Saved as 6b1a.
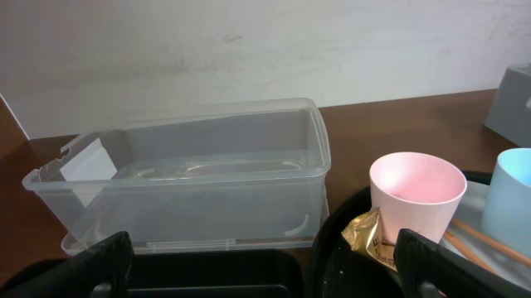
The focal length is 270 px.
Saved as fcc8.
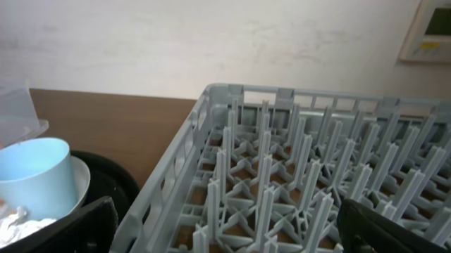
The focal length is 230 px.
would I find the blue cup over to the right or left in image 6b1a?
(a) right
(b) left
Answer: (a)
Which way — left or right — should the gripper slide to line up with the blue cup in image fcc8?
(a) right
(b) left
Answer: (b)
